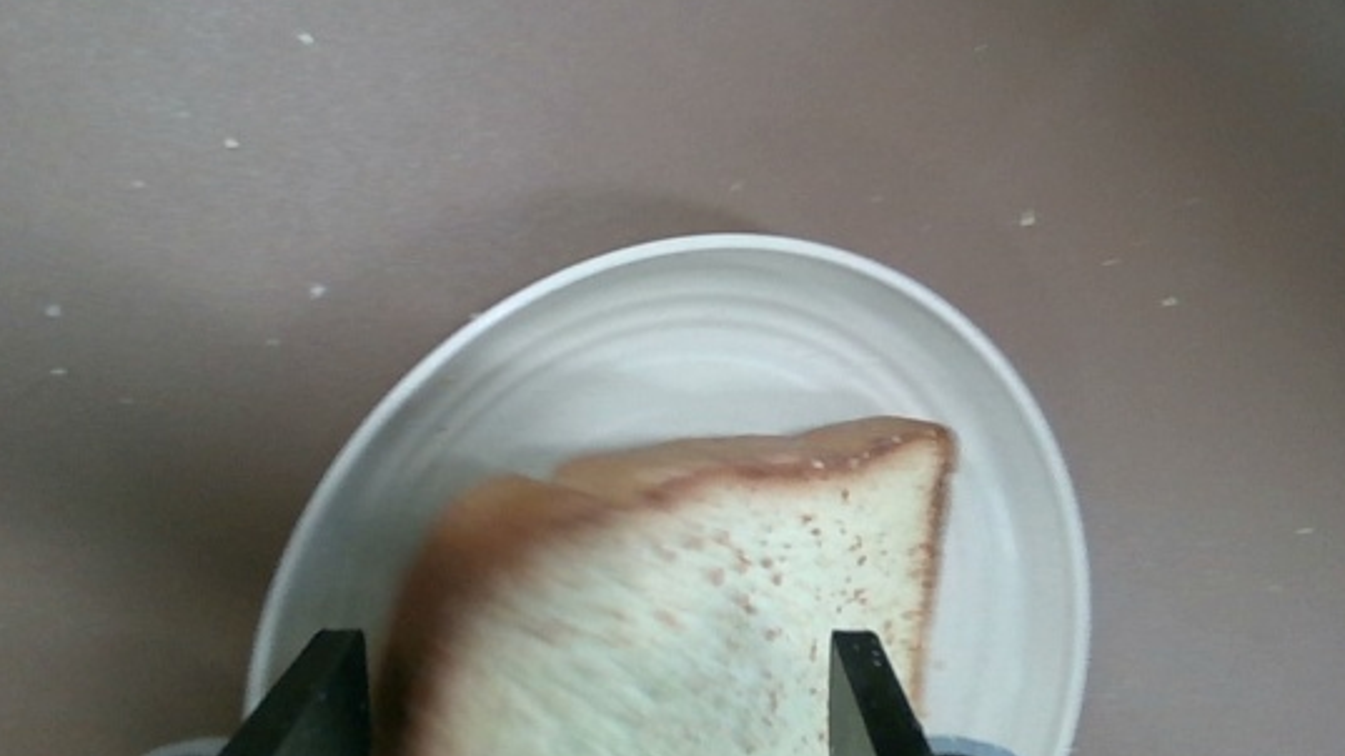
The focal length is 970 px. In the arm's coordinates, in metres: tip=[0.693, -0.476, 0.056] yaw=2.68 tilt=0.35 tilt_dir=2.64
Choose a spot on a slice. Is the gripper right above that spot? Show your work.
Slice: at (604, 687)
Going straight down, the gripper lands at: (579, 634)
Gap right in the image: about 0.004 m
Gap up in the image: about -0.010 m
Image right, in the arm's axes = (cos(yaw), sin(yaw)) = (cos(2.68), sin(2.68)) = (-0.895, 0.445)
Image up, in the arm's axes = (-sin(yaw), cos(yaw)) = (-0.445, -0.895)
Move = gap right * image right + gap up * image up = 0.004 * (-0.895, 0.445) + (-0.010) * (-0.445, -0.895) = (0.001, 0.011) m
Target = tip + move = (0.693, -0.476) + (0.001, 0.011) = (0.694, -0.465) m
Distance to move = sqrt(0.001^2 + 0.011^2) = 0.011 m
Lined up (within 0.02 m)? 0.011 < 0.02, so yes
